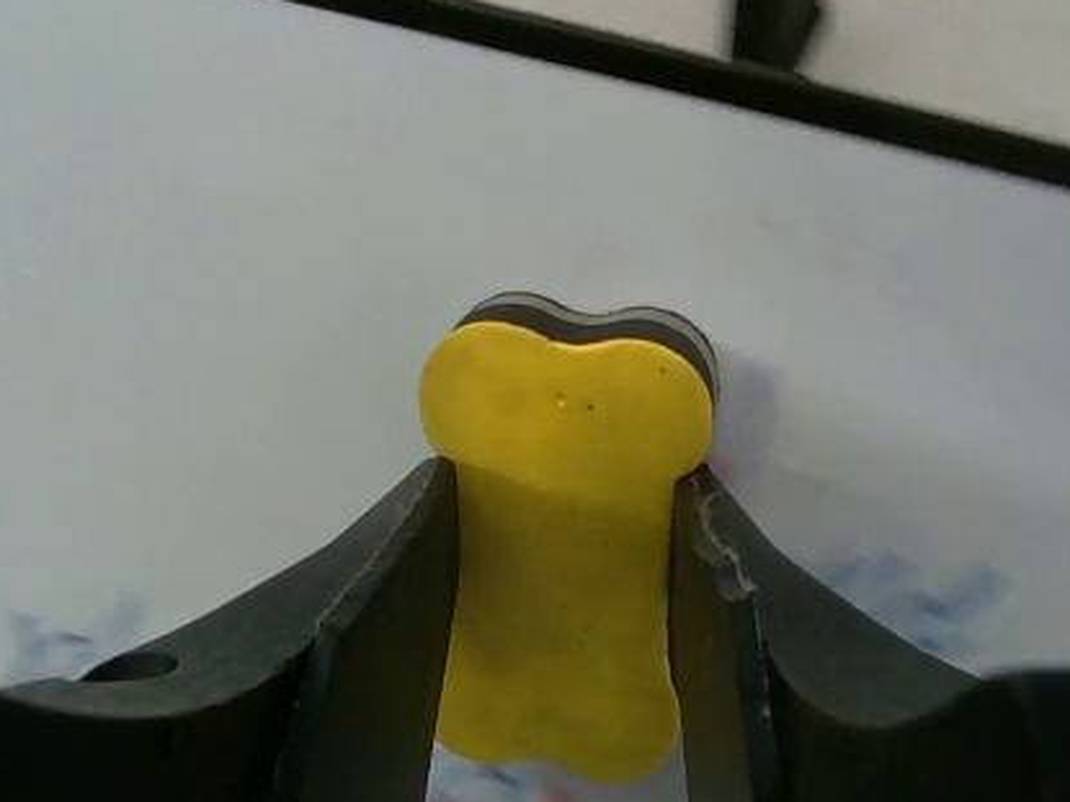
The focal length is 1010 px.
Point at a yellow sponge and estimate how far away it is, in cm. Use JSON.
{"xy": [571, 419], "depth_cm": 13.4}
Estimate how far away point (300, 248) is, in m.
0.150
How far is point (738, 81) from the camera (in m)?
0.135
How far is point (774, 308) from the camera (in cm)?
14.1
